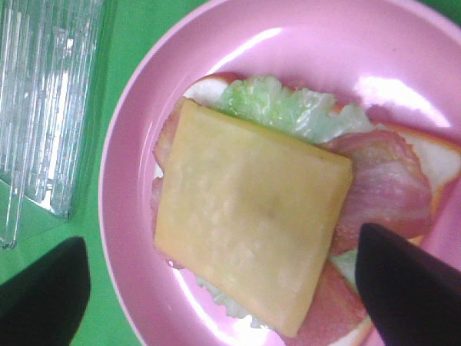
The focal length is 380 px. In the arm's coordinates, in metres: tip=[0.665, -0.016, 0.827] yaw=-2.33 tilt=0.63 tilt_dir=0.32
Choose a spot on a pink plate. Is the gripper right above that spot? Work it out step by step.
Pink plate: pixel (369, 45)
Going straight down, the gripper lands at: (279, 223)
Gap right in the image ~ 0.031 m
Gap up in the image ~ 0.073 m
Image right, in the arm's axes = (cos(yaw), sin(yaw)) = (cos(-2.33), sin(-2.33)) = (-0.688, -0.725)
Image up, in the arm's axes = (-sin(yaw), cos(yaw)) = (0.725, -0.688)
Move = gap right * image right + gap up * image up = 0.031 * (-0.688, -0.725) + 0.073 * (0.725, -0.688) = (0.032, -0.073) m
Goal = tip + move = (0.665, -0.016) + (0.032, -0.073) = (0.697, -0.089) m
Distance to move = sqrt(0.032**2 + (-0.073)**2) = 0.080 m
Lined up (within 0.02 m)? 0.080 >= 0.02, so no
